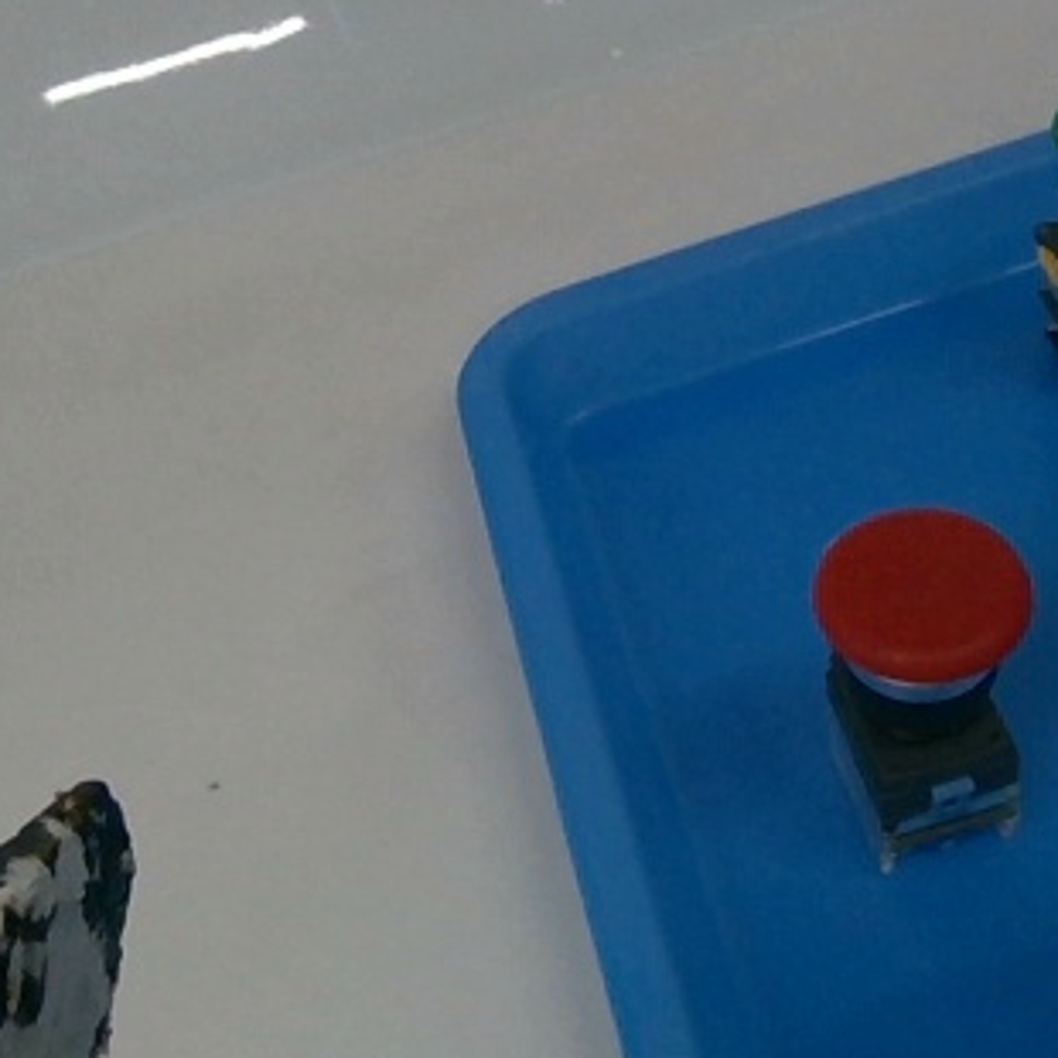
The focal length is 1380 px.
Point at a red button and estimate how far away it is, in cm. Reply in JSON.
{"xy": [919, 592], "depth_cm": 23.9}
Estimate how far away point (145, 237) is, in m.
0.531
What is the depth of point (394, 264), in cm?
47.8
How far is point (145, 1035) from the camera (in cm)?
30.0
